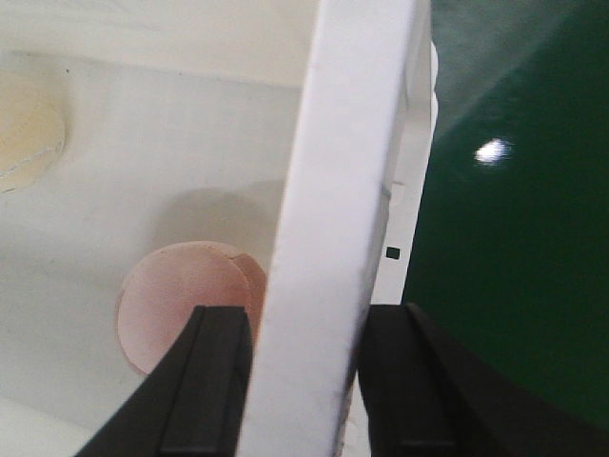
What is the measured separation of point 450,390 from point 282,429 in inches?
1.12

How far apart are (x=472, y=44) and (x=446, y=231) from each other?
0.476 feet

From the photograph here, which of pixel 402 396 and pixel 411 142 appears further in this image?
pixel 411 142

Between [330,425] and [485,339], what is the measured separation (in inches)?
11.48

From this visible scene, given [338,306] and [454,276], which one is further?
[454,276]

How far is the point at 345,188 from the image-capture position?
0.08 meters

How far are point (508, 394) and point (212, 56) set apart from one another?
277mm

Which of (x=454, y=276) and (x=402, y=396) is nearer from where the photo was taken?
(x=402, y=396)

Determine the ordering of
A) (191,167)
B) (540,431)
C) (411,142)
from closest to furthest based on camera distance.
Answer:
1. (540,431)
2. (411,142)
3. (191,167)

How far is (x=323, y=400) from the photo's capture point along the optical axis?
0.08 m

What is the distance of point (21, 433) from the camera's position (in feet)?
1.15

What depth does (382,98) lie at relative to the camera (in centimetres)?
8.1

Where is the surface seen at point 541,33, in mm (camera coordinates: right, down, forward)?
(177, -133, 352)

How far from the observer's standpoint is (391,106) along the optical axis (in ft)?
0.27

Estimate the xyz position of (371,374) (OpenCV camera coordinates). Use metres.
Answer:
(0.013, 0.032, 0.094)

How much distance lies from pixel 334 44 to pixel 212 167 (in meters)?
0.25

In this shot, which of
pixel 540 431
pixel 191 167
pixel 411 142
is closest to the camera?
pixel 540 431

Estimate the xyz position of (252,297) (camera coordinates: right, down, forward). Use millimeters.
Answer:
(-30, 49, 271)

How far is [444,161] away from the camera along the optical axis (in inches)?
14.18

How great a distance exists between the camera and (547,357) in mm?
327

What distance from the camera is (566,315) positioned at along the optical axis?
33.0cm

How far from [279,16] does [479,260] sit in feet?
0.73

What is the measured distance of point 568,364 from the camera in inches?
12.82
